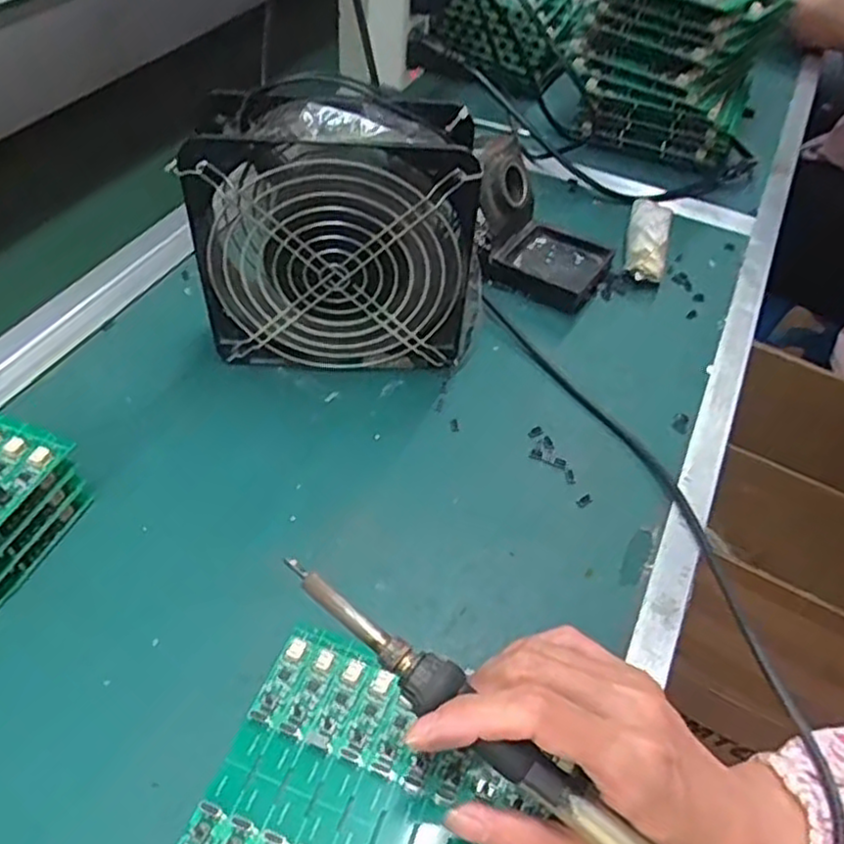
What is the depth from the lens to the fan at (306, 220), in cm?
40.9
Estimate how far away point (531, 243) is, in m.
0.46
